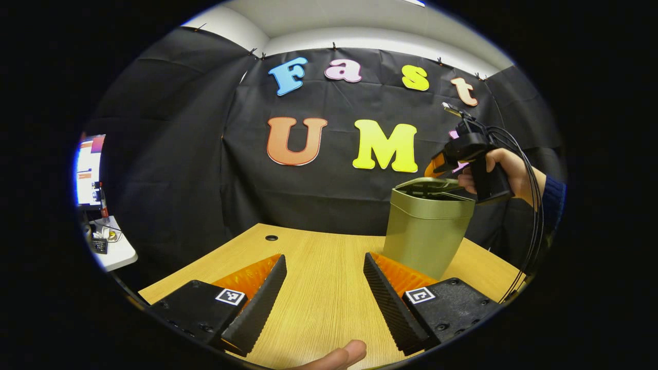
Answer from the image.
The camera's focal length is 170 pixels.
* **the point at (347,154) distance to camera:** 780 mm
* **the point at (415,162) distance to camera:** 780 mm
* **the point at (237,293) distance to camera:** 64 mm
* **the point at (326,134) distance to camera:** 777 mm
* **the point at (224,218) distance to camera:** 787 mm
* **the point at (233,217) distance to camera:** 795 mm
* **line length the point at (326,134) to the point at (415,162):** 493 mm
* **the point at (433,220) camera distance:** 288 mm
